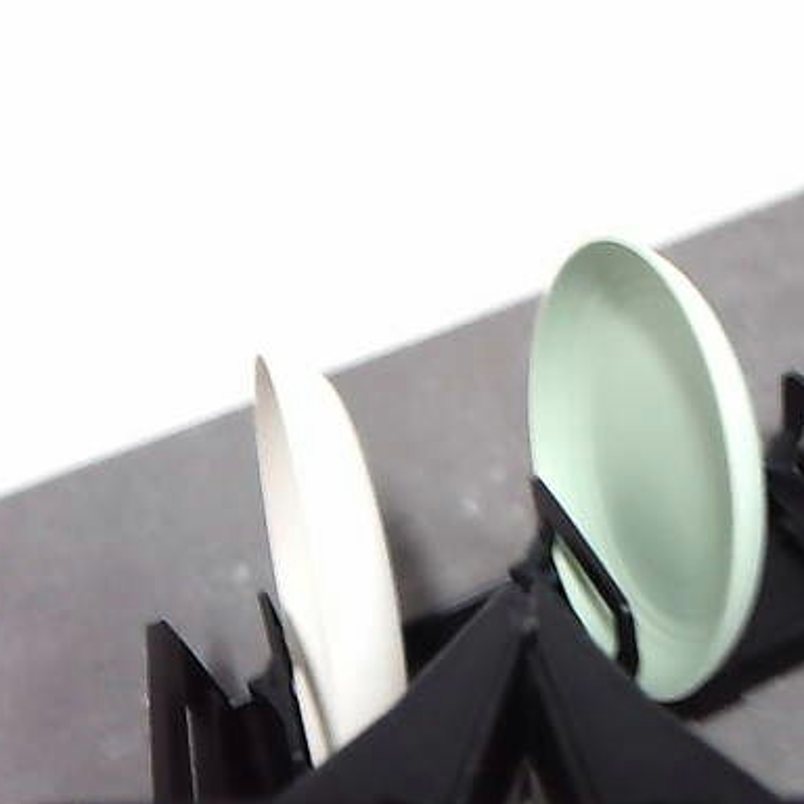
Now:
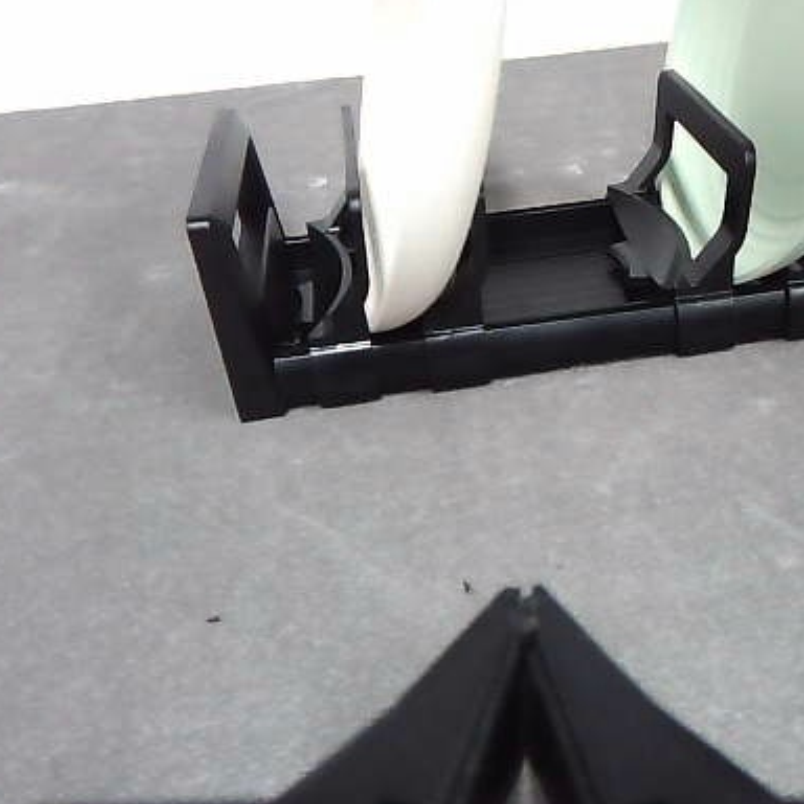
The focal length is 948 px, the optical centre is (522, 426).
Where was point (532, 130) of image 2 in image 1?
[424, 456]
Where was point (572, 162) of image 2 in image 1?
[467, 495]
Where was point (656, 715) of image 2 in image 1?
on the gripper
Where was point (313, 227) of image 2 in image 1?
[253, 689]
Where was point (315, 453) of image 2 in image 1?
out of view
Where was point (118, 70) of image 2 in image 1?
[18, 459]
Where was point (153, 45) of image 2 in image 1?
[47, 429]
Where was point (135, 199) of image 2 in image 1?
[72, 639]
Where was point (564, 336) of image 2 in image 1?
hidden
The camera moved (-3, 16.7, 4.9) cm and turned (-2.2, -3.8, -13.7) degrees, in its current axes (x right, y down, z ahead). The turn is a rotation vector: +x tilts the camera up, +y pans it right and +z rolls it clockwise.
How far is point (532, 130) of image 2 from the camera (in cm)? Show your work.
In image 1: (424, 456)
Lens distortion: small
Corrected for the turn = (424, 456) rotated by (2.2, 3.8, 13.7) degrees = (487, 403)
Parallax in y = 403 - 130 = 273 px
Pixels from centre = 403 - 426 = -23 px
Depth = (focal length * move down - pixels from centre * move ahead) / parallax = (948 * 16.7 - (-23) * 4.9) / 273 = (15831.6 - (-112.7)) / 273 = 15944.3 / 273 = 58.4 cm
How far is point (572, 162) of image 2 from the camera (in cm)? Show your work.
In image 1: (467, 495)
Lens distortion: small
Corrected for the turn = (467, 495) rotated by (2.2, 3.8, 13.7) degrees = (519, 451)
Parallax in y = 451 - 162 = 289 px
Pixels from centre = 451 - 426 = 25 px
Depth = (focal length * move down - pixels from centre * move ahead) / parallax = (948 * 16.7 - 25 * 4.9) / 289 = (15831.6 - 122.5) / 289 = 15709.1 / 289 = 54.4 cm
